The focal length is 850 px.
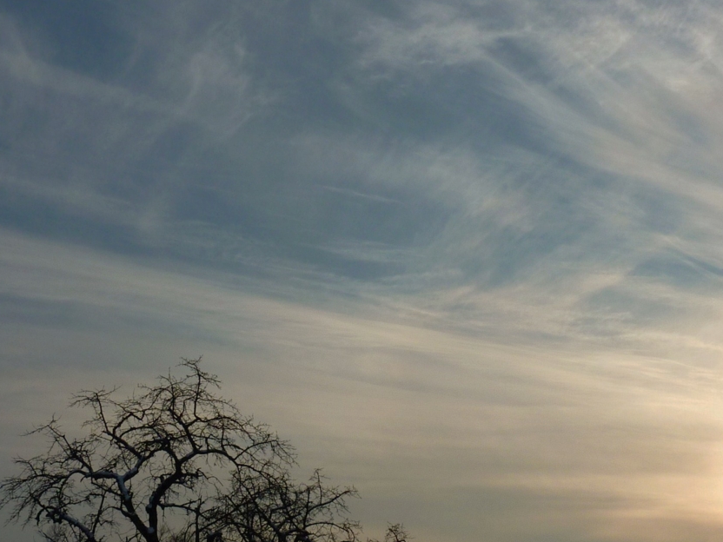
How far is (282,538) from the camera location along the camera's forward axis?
32.5 meters

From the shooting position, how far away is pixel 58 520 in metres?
25.4

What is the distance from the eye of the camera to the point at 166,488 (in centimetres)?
2613

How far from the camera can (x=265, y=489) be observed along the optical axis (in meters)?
28.1

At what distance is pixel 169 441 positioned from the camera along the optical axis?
26.2 metres

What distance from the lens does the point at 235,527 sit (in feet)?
94.8

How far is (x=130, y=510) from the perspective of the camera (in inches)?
1012

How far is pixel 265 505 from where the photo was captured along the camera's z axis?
32148mm
